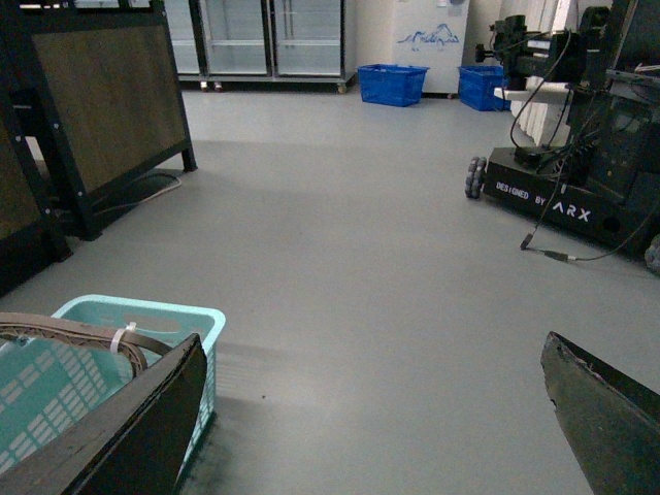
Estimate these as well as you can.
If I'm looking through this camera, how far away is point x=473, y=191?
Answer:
150.7cm
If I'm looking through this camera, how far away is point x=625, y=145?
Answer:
102.1cm
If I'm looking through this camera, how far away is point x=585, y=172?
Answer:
118.0cm
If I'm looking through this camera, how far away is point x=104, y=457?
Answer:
6.8cm
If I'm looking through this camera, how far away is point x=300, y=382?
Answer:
79.1cm
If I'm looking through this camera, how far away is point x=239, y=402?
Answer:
74.3cm
